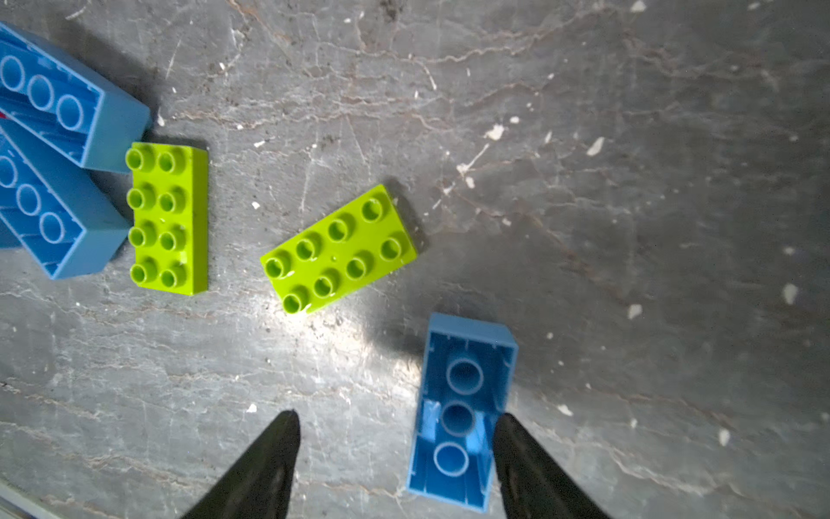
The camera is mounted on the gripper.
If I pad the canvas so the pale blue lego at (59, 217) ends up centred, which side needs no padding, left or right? Right.
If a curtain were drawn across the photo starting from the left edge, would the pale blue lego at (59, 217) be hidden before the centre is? Yes.
